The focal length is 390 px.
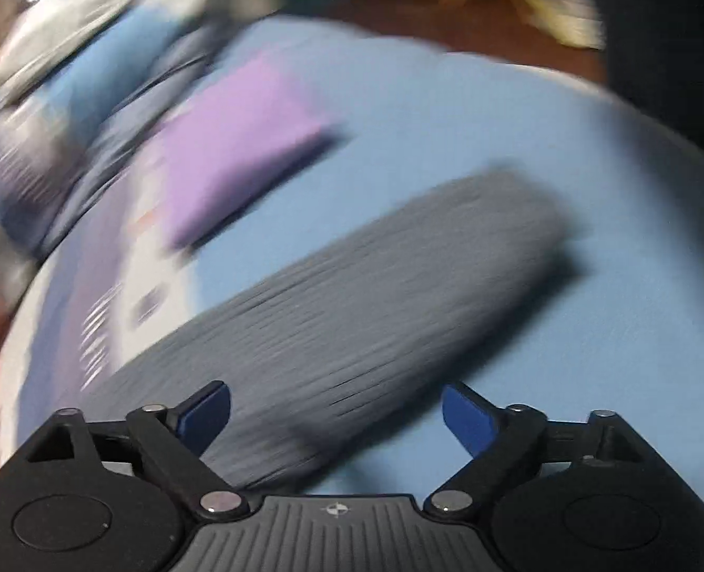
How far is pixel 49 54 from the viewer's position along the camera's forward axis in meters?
0.483

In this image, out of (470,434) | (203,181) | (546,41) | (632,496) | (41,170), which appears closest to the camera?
(632,496)

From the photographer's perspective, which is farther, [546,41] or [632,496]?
[546,41]

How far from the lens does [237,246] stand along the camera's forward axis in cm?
32.8

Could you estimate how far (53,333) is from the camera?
1.437 ft

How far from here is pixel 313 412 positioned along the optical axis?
0.645 ft

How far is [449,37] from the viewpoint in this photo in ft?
3.909

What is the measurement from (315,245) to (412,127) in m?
0.138

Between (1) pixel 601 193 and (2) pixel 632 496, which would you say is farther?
(1) pixel 601 193

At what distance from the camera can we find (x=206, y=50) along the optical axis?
0.633 m

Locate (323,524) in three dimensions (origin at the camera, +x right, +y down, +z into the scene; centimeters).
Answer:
(-0.4, 3.7, 5.2)

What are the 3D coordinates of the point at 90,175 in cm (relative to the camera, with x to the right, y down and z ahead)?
(-47.9, -20.7, 58.3)

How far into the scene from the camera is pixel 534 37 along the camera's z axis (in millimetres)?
1036

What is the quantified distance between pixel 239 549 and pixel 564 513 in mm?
51

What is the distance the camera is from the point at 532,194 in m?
0.207

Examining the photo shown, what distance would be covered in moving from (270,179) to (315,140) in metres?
0.053

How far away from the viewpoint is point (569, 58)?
3.070 ft

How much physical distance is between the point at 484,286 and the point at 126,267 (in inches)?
15.57

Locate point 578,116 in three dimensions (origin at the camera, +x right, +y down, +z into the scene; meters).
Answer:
(0.182, -0.137, 0.256)

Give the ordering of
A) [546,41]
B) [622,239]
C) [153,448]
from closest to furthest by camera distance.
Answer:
[153,448] < [622,239] < [546,41]

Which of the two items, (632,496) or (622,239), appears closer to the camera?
(632,496)

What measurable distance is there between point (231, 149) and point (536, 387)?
1.022ft

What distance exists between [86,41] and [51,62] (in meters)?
0.081
